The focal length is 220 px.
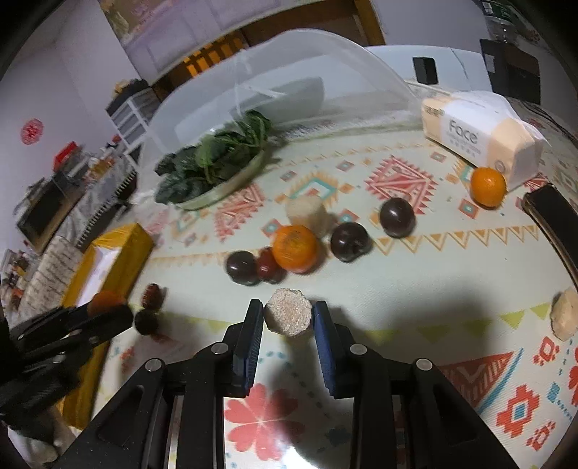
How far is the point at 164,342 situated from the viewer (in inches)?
6.68

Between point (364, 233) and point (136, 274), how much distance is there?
0.936 ft

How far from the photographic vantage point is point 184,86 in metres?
0.384

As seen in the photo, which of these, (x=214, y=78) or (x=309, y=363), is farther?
(x=214, y=78)

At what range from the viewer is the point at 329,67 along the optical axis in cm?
26.0

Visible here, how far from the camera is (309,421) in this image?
0.097 meters

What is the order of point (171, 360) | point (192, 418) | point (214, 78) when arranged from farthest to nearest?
point (214, 78)
point (171, 360)
point (192, 418)

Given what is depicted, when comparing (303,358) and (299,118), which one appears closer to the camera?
(303,358)

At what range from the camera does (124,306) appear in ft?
0.398

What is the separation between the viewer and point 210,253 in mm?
224

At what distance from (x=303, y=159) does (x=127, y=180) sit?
1.634 meters

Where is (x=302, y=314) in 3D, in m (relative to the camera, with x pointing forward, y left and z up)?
(0.114, -0.009, -0.035)

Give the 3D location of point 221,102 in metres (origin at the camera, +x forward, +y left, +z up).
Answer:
(0.405, 0.144, 0.331)

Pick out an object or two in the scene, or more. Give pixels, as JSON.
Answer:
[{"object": "tissue pack", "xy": [481, 139]}, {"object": "lone orange", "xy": [488, 187]}]

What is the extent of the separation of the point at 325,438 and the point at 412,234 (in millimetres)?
150

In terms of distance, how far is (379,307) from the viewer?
127mm

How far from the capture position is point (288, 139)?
0.331 metres

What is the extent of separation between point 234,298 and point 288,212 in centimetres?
8.1
